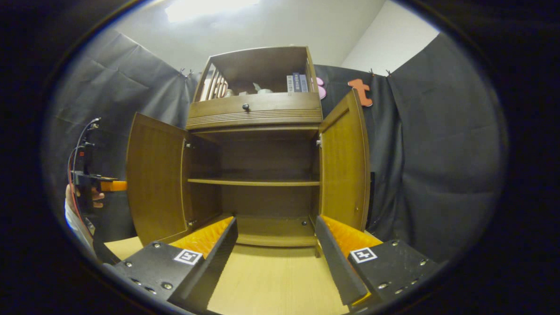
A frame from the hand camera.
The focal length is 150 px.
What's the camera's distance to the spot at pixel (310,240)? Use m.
Roughly 0.535 meters from the viewpoint.
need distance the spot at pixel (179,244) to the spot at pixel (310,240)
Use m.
The distance is about 0.597 meters.
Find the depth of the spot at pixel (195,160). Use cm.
The camera is 59.5 centimeters from the spot at pixel (195,160).
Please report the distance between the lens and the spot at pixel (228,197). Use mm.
I'd estimate 851 millimeters.
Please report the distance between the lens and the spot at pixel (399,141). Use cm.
87.6 centimeters, roughly.
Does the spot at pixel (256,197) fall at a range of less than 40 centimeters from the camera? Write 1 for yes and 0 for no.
0
